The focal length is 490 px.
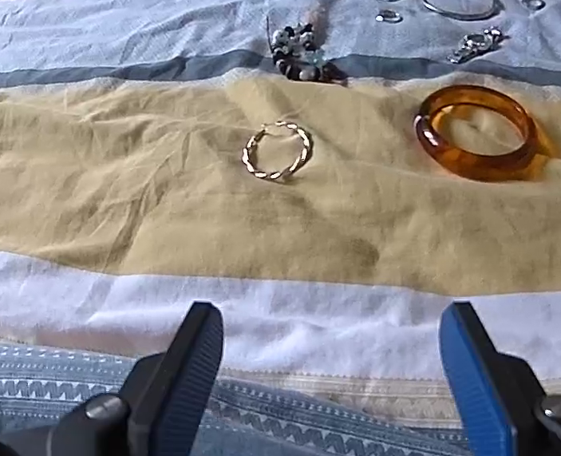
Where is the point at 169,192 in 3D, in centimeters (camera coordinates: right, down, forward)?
(-6.5, -2.0, 28.1)

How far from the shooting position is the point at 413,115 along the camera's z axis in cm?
28.8

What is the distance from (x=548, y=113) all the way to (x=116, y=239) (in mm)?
279

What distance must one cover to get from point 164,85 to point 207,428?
0.874 feet

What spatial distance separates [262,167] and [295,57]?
11.9 centimetres

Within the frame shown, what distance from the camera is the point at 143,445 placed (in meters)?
0.073

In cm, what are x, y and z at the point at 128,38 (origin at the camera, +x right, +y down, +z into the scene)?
(-14.2, -16.7, 40.7)

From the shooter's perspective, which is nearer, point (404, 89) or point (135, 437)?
point (135, 437)

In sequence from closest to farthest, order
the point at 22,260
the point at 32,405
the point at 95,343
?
1. the point at 32,405
2. the point at 95,343
3. the point at 22,260

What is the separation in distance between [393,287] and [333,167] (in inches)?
3.26

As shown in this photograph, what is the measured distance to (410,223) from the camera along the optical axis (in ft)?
0.796

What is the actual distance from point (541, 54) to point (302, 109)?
0.650 feet

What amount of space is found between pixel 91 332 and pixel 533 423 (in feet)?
0.680

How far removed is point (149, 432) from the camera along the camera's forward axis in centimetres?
7.5

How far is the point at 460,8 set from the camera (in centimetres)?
38.1

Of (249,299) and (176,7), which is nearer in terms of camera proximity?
(249,299)

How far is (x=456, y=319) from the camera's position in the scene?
0.353 ft

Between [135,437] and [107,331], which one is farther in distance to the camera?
[107,331]

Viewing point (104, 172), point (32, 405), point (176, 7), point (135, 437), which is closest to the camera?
point (135, 437)

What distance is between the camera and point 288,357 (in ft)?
0.672

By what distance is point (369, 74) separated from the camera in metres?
0.327

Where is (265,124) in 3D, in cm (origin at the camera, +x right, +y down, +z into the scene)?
(-1.0, -6.5, 30.6)

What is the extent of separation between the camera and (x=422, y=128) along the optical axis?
0.275m
